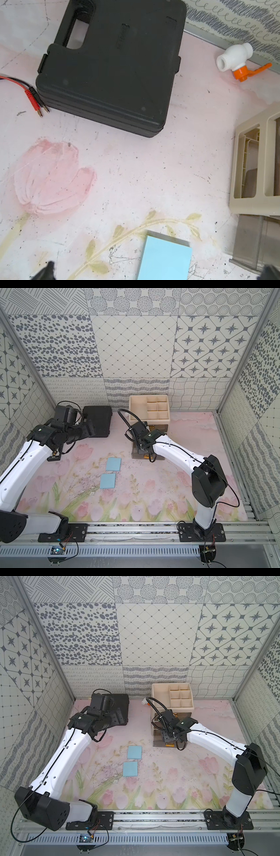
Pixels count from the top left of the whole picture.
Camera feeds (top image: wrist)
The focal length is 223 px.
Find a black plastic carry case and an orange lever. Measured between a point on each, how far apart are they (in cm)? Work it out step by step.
Black plastic carry case: at (116, 49), depth ≈ 33.2 cm
Orange lever: at (242, 74), depth ≈ 45.0 cm
Offset across the image ≈ 23.2 cm
Depth offset = 45.0 − 33.2 = 11.8 cm
Total distance = √(offset across the image² + depth offset²) = √(23.2² + 11.8²) = 26.0 cm
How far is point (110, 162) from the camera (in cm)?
36.0
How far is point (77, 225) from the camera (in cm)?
32.8
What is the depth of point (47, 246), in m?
0.311
